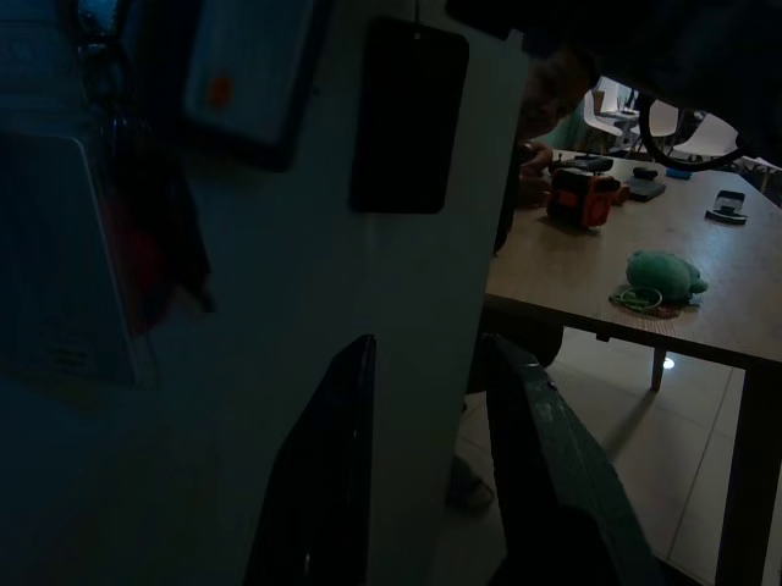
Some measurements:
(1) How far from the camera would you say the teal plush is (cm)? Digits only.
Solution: 57
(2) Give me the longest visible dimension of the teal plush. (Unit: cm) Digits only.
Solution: 9
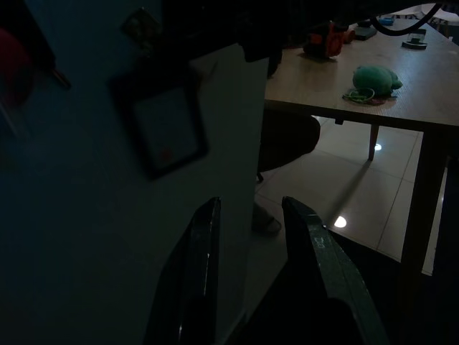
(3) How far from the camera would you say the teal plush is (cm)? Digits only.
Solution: 53
